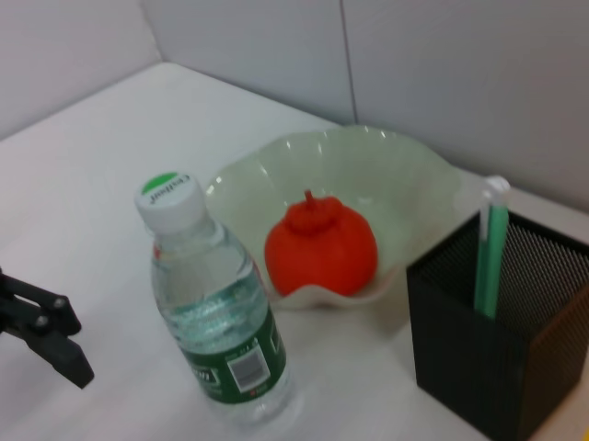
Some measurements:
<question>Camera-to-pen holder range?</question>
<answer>About 0.277m.</answer>
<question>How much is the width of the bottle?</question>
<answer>About 0.058m.</answer>
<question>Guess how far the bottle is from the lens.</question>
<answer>About 0.298m.</answer>
